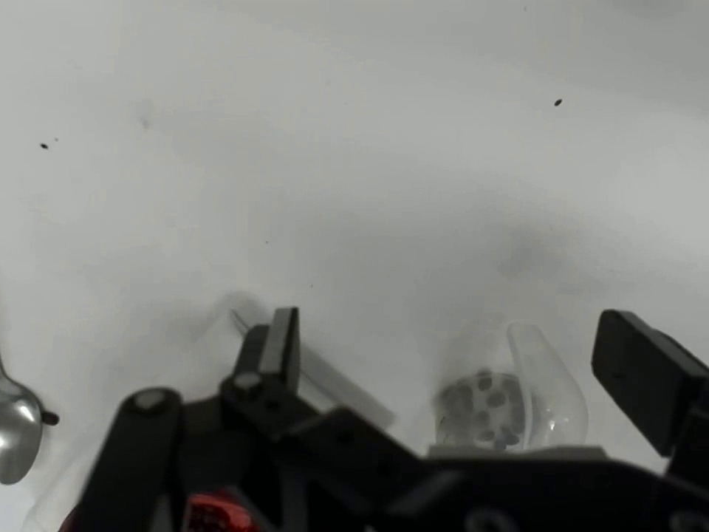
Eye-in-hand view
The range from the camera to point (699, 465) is three inches.
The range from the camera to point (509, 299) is twelve inches.
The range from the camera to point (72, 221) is eleven inches.
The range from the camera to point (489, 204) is eleven inches.
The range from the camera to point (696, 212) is eleven inches.
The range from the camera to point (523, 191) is eleven inches.
